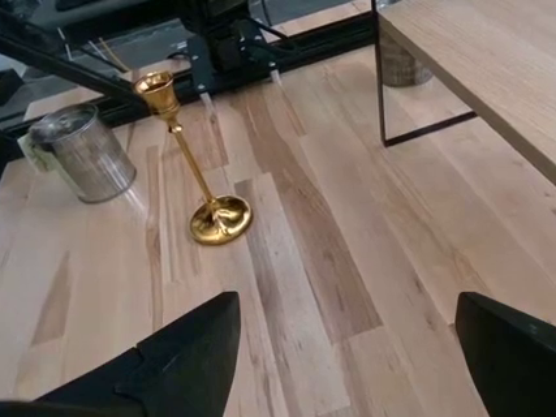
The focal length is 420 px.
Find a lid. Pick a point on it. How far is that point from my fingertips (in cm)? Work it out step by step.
Where the fingertips would meet: at (358, 308), depth ≈ 10.9 cm
Lid: at (64, 123), depth ≈ 47.3 cm
Forward = object depth - fingertip depth = 47.3 - 10.9 = 36.4 cm
Right of the fingertips ≈ -29.6 cm
Down from the fingertips ≈ -14.6 cm
Straight-line distance = √(forward² + right² + down²) = √(36.4² + (-29.6)² + (-14.6)²) = 49.1 cm
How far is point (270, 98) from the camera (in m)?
0.603
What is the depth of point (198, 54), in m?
0.688
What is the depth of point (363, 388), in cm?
30.4
